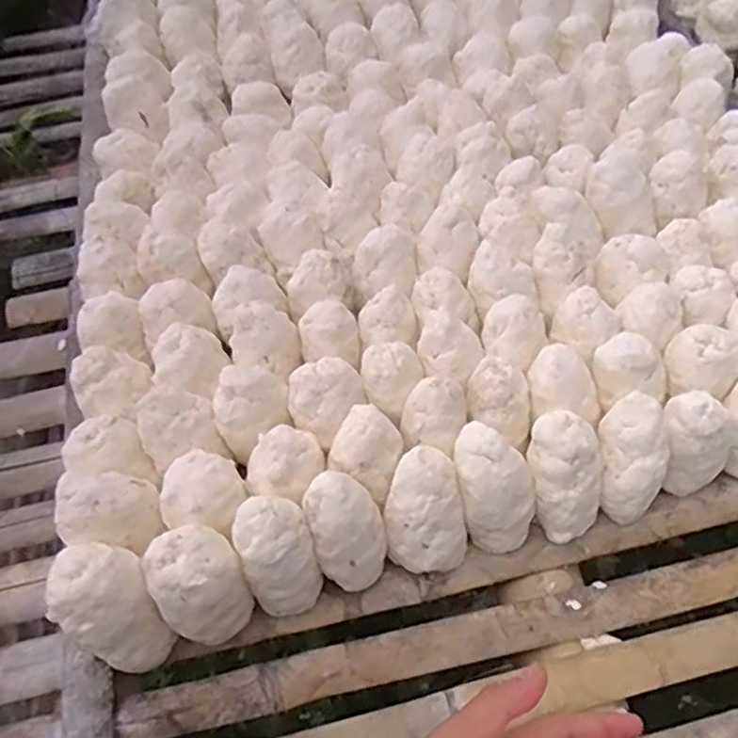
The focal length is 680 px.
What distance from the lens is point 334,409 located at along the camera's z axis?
63.9 cm

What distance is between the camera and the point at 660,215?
78.7cm

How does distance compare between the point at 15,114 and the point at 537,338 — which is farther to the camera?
the point at 15,114

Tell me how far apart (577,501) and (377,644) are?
220mm

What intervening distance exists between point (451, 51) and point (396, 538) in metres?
0.707

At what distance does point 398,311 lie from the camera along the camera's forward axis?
70.4 centimetres

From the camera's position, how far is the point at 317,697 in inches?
22.88

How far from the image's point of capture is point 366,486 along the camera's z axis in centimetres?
61.3

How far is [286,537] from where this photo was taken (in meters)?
0.556

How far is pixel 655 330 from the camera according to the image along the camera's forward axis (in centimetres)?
67.6

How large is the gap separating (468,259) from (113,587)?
1.557ft

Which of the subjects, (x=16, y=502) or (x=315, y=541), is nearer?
(x=315, y=541)

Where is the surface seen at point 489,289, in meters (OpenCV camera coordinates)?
(0.127, -0.083, 0.709)

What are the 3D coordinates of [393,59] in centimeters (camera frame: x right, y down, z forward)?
(3.4, -43.5, 95.4)

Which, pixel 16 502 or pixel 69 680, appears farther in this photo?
pixel 16 502

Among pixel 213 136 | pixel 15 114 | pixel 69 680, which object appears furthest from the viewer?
pixel 15 114

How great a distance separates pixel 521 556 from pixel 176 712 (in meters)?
0.335

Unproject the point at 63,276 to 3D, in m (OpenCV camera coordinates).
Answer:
(-0.374, -0.113, 0.829)

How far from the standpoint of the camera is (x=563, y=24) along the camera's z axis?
944mm

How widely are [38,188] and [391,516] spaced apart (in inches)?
25.59

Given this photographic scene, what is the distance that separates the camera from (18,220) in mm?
876

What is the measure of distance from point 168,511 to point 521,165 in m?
0.541

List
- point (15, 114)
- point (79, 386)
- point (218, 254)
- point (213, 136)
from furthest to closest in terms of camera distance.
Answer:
1. point (15, 114)
2. point (213, 136)
3. point (218, 254)
4. point (79, 386)
